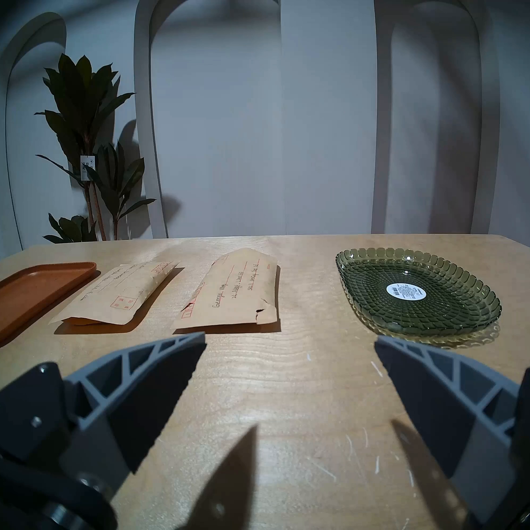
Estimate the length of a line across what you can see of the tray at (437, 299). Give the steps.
True size ≈ 15.5 cm
Edge pixels: (345, 291), (495, 295)
Size in the image = √((495 − 345)² + (295 − 291)²) = 150 px
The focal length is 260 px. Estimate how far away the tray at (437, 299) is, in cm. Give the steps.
Distance = focal length × true size / size in the image = 260 × 15.5 / 150 = 26.9 cm
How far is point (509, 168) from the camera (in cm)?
142.0
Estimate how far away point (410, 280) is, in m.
0.33
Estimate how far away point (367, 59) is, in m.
1.25
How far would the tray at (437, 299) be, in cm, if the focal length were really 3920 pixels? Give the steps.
Distance = focal length × true size / size in the image = 3920 × 15.5 / 150 = 405.1 cm
